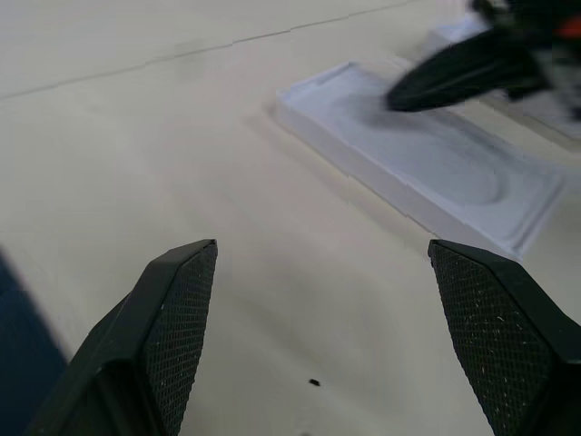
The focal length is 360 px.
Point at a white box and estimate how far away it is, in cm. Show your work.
Pixel: (313, 114)
Endpoints: (292, 86), (541, 226)
Span in the image = √((541 - 292)² + (226 - 86)²) = 286 px
Physical span ≈ 18.7 cm
Distance = focal length × physical span / span in the image = 360 × 18.7 / 286 = 23.5 cm
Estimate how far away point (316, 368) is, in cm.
13.6
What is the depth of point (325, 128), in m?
0.231
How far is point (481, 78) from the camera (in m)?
0.200
